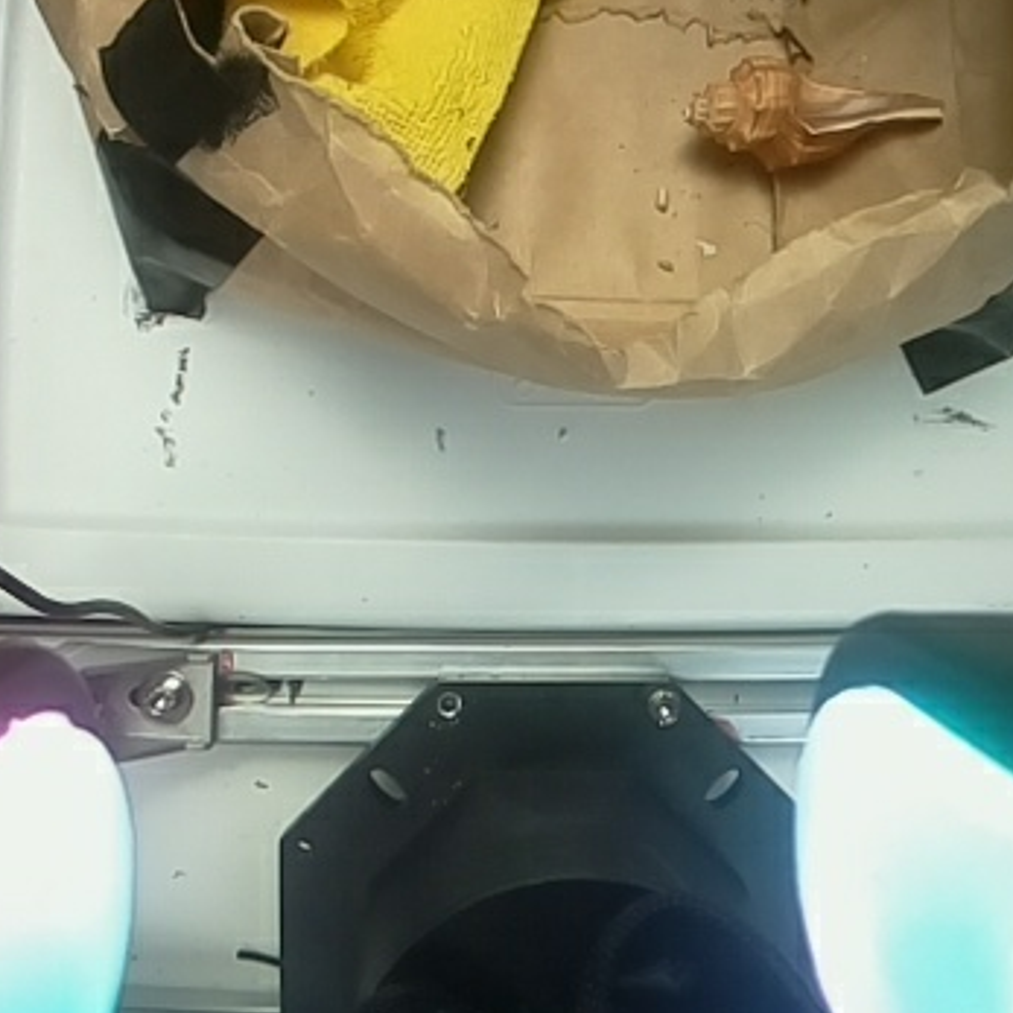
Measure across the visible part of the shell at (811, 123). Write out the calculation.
Actual size: about 2.6 cm
Opposite edges: (799, 168), (823, 83)
Apparent size = sqrt((823 - 799)^2 + (168 - 83)^2) = 88 px
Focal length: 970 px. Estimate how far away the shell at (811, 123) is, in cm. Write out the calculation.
Depth = focal length * actual size / apparent size = 970 * 2.6 / 88 = 28.7 cm
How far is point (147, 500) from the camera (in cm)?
28.1
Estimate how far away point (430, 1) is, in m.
0.272
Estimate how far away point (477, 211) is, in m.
0.289
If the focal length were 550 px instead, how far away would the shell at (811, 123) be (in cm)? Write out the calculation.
Depth = focal length * actual size / apparent size = 550 * 2.6 / 88 = 16.2 cm
